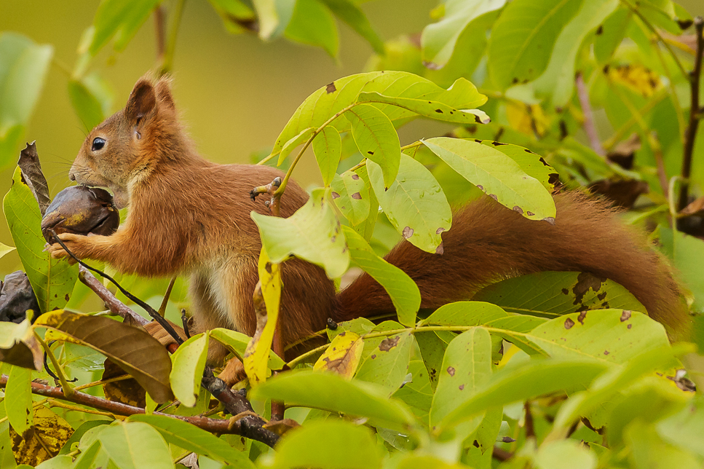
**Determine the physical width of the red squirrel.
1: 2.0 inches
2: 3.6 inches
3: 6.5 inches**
2

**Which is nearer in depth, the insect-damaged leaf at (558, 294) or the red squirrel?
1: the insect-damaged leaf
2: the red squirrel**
1

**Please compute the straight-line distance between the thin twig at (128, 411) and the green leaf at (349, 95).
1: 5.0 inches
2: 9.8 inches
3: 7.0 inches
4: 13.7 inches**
3

